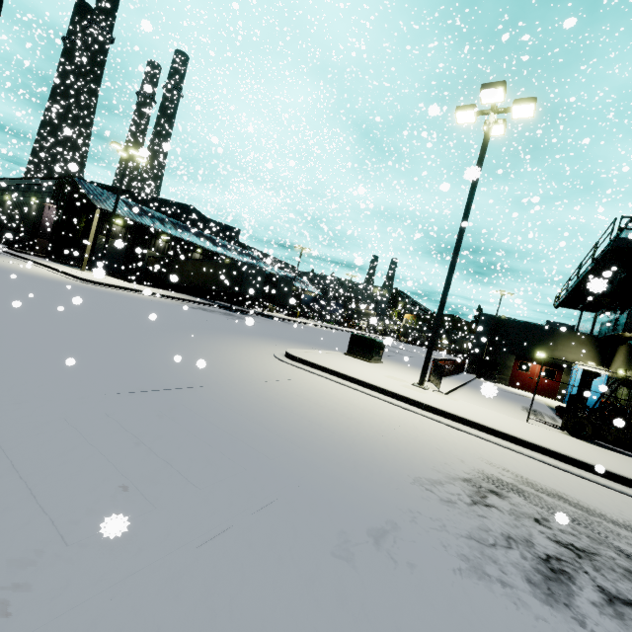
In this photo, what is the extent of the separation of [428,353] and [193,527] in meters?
9.83

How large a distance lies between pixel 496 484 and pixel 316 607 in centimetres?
402

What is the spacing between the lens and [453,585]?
102 inches

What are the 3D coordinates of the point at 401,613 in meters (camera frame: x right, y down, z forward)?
(0.59, 2.07, 2.20)

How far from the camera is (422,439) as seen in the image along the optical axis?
6133mm

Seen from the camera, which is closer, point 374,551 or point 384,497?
point 374,551

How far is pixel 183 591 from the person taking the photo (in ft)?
6.46

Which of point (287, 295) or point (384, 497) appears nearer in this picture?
point (384, 497)

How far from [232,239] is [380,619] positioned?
46818mm

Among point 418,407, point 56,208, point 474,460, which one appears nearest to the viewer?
point 474,460

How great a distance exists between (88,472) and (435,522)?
347cm

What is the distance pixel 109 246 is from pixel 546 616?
129 ft

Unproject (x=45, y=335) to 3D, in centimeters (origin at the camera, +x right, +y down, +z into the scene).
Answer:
(-562, 40, 658)

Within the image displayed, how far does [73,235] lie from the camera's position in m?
29.7

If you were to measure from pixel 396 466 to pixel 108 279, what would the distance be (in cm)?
2600

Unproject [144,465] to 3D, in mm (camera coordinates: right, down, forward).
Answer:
(-1683, 1469, 3104)

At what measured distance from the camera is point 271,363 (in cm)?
969

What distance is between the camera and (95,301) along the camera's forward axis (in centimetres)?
1306

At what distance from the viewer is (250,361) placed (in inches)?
361

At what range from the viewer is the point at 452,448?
20.1 ft

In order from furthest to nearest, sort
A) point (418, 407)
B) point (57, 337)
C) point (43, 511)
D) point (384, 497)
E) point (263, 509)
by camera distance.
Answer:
point (418, 407), point (57, 337), point (384, 497), point (263, 509), point (43, 511)

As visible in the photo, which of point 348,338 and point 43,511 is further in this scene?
point 348,338

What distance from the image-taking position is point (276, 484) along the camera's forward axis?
3355mm
